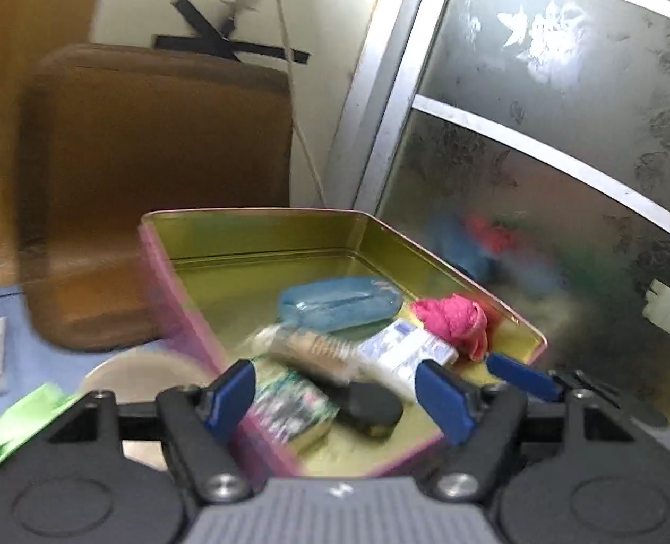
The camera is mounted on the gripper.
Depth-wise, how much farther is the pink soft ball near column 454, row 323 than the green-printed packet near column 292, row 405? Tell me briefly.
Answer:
It's 12 cm farther away.
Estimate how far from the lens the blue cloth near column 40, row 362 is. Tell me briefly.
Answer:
Its depth is about 24 cm.
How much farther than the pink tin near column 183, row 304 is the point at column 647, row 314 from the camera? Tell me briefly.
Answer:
Roughly 13 cm.
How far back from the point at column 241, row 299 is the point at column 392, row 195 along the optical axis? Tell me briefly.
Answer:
23 cm, approximately.
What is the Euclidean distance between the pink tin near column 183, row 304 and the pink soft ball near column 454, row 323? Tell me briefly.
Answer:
24 cm
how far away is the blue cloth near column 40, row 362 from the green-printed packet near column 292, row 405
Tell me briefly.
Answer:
I get 20 cm.
